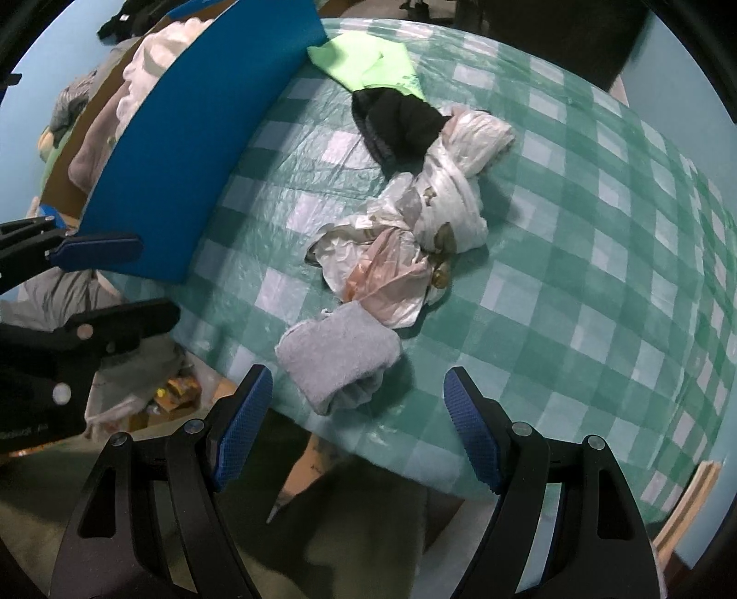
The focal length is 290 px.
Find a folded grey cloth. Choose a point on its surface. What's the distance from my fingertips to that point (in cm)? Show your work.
Where the fingertips would meet: at (358, 379), depth ≈ 12.9 cm
Folded grey cloth: at (338, 352), depth ≈ 13.1 cm
Ahead = object depth − fingertip depth = 13.1 − 12.9 = 0.2 cm
Right of the fingertips ≈ -0.9 cm
Down from the fingertips ≈ -1.2 cm
Distance = √(ahead² + right² + down²) = √(0.2² + (-0.9)² + (-1.2)²) = 1.5 cm
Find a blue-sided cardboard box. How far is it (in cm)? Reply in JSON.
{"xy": [198, 134], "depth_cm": 15.9}
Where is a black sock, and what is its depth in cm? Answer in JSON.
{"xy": [398, 120], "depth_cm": 14.9}
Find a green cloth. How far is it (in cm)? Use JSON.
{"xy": [363, 60], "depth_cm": 19.3}
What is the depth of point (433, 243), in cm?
14.6
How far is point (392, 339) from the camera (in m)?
0.134
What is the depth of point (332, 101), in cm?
19.8
